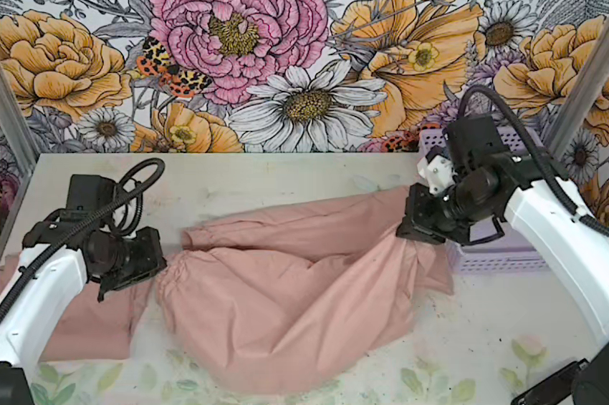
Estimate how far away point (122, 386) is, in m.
0.903
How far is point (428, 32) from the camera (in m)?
1.043
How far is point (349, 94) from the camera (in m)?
1.148
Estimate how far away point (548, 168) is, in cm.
59.2
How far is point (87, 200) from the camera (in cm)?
69.1
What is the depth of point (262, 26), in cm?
102.9
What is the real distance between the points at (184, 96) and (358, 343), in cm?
62.9
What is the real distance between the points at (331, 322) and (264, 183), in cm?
42.2
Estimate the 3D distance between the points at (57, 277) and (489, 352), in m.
0.734
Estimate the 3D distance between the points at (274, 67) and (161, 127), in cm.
29.6
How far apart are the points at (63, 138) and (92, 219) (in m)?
0.643
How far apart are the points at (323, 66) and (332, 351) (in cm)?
57.4
